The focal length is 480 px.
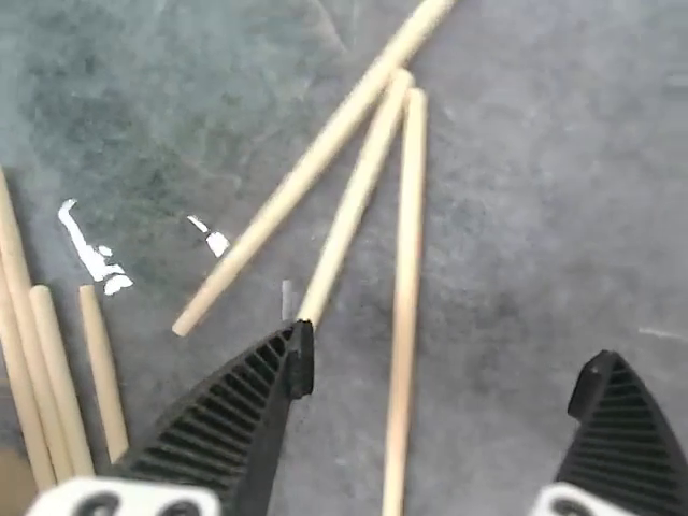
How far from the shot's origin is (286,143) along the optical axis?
139 millimetres

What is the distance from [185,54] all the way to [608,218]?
129 mm

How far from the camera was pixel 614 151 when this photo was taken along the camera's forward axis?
0.447ft

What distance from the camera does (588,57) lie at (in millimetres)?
133

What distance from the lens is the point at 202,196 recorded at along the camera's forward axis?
14.2cm

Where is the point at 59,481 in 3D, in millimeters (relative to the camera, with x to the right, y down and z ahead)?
(-92, 69, 150)

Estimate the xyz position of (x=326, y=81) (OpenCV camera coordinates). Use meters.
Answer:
(-0.008, -0.050, 0.137)

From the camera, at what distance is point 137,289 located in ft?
0.481

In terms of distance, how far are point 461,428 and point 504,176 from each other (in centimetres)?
7.7

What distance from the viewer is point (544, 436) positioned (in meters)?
0.148

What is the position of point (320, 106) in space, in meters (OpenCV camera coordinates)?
(-0.010, -0.043, 0.138)

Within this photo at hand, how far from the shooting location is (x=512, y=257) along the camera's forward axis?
141 mm

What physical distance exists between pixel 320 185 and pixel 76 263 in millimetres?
77

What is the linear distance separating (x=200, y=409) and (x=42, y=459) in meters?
0.094

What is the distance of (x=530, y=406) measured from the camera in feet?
0.483

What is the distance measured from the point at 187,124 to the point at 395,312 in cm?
8.1

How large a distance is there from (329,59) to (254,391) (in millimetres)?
91

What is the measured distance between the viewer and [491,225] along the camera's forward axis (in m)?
0.140
